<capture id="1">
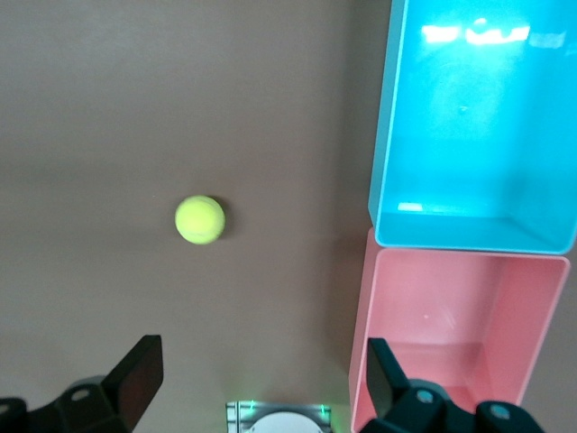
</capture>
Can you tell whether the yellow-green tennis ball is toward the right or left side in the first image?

left

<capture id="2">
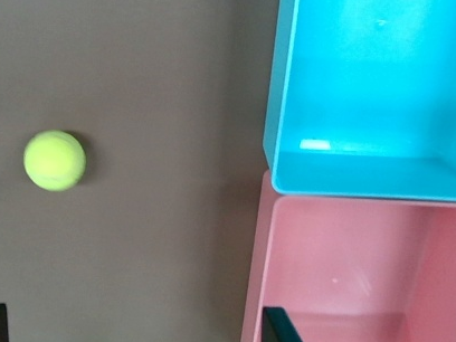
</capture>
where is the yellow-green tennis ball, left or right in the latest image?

left

